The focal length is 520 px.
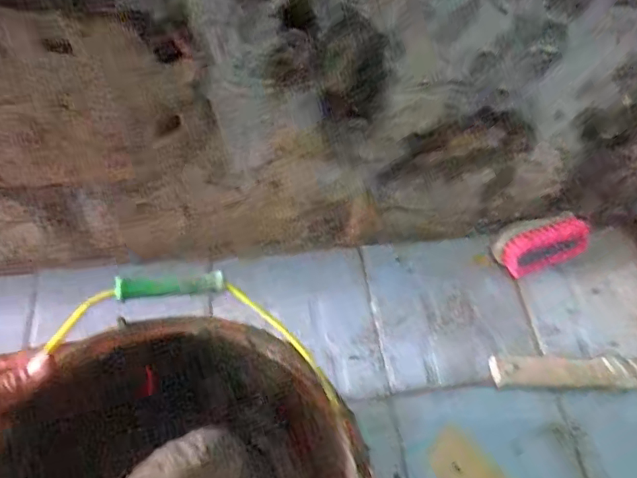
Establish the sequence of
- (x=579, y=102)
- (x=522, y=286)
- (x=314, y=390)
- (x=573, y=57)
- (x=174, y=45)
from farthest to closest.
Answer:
(x=522, y=286) → (x=579, y=102) → (x=573, y=57) → (x=174, y=45) → (x=314, y=390)

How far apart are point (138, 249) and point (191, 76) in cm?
25.3

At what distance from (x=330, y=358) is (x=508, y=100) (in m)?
0.34

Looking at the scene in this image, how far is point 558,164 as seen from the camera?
2.110ft

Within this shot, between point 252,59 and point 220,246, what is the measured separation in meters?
0.27

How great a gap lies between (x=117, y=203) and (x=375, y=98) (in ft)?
0.98

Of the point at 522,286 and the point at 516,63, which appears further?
the point at 522,286

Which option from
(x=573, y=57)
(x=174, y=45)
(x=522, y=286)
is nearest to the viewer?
(x=174, y=45)

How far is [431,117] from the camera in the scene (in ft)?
1.74

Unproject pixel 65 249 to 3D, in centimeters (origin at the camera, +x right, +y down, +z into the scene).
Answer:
(-30.2, 1.2, 61.6)

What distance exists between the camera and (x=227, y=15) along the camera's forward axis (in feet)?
1.38

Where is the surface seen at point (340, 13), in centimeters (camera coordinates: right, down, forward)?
(1.8, -18.4, 42.1)

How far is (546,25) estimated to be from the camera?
45.1 centimetres

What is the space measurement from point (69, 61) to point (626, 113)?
569 mm

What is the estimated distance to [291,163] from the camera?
0.55 meters

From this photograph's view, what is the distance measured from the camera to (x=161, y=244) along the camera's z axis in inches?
24.46

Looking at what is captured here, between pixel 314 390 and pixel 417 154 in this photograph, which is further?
pixel 417 154

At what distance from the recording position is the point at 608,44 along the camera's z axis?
49.3 centimetres

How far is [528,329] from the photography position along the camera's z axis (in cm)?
66.1

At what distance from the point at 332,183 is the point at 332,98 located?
118 mm

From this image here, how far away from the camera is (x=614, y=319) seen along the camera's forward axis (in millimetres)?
666

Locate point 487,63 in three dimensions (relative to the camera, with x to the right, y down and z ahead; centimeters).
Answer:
(15.6, -16.2, 47.7)
